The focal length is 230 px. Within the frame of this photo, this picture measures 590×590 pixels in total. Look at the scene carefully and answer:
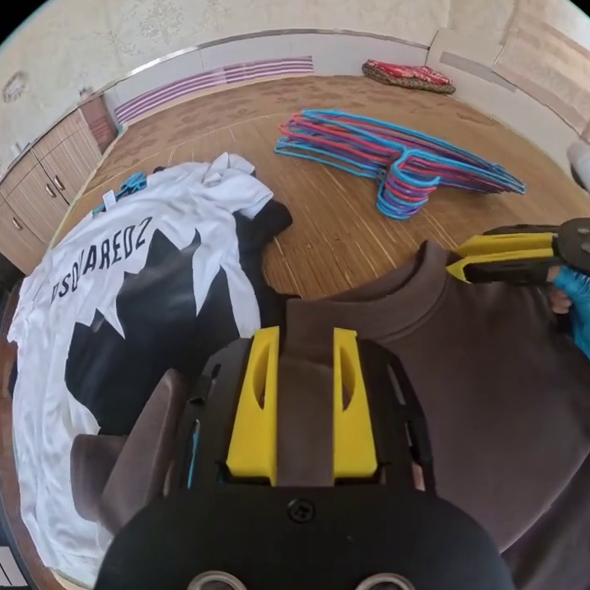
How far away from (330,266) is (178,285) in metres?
0.189

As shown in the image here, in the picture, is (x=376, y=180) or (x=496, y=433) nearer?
(x=496, y=433)

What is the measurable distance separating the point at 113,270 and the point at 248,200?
9.71 inches

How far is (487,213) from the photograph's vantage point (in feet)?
1.176

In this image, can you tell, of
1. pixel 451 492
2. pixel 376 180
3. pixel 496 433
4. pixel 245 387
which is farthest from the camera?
pixel 376 180

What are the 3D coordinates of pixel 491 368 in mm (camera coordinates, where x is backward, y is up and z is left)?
(-178, -69, -204)

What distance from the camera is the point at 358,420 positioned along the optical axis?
0.068 m

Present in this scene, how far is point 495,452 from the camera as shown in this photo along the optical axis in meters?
0.134

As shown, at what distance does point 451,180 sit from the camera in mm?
356

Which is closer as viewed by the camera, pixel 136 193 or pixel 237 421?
pixel 237 421

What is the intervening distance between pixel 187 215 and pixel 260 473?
0.338 meters

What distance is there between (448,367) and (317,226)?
0.253 metres

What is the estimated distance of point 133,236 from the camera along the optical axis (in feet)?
1.067

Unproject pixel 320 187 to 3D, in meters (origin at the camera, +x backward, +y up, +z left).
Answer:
(-0.394, 0.192, -0.042)

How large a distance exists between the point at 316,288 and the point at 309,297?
0.58 inches

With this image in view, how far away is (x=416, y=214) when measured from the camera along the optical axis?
0.346m

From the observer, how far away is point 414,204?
0.306 meters

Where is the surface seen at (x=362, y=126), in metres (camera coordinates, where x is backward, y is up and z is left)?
(-0.416, 0.362, -0.134)

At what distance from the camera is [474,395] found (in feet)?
0.553

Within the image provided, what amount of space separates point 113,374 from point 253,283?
207mm

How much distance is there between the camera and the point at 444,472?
0.445 feet

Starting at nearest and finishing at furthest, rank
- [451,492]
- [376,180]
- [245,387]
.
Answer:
1. [245,387]
2. [451,492]
3. [376,180]

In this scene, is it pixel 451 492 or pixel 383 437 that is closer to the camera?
pixel 383 437
